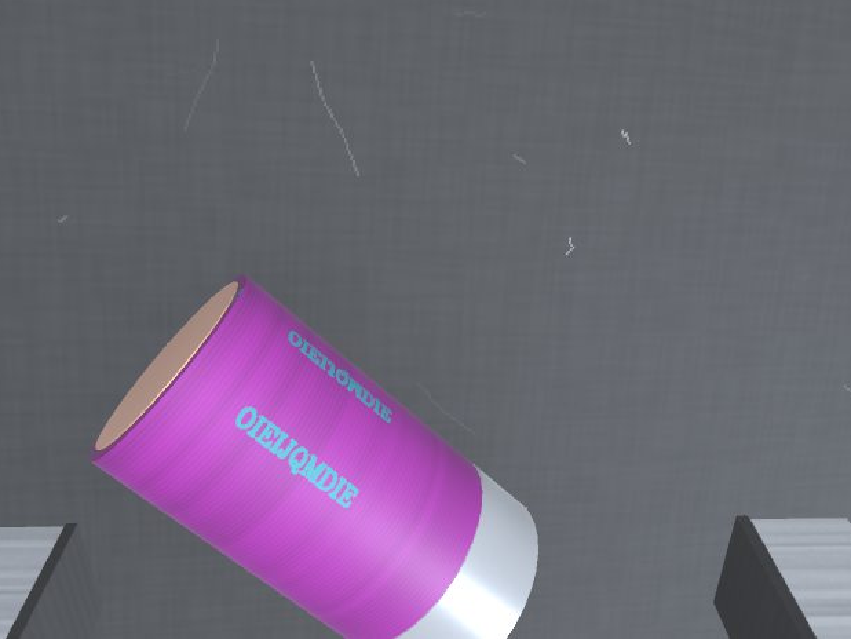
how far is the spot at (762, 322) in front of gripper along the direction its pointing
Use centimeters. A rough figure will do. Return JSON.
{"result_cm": 4}
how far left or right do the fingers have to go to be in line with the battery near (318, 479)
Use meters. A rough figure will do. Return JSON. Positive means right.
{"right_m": -0.01}
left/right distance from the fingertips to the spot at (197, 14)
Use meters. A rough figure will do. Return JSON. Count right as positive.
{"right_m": -0.03}
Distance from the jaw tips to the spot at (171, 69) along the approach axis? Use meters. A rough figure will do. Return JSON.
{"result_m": 0.04}
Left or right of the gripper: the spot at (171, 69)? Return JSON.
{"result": "left"}
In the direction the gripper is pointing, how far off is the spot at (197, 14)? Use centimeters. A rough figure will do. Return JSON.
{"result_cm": 4}
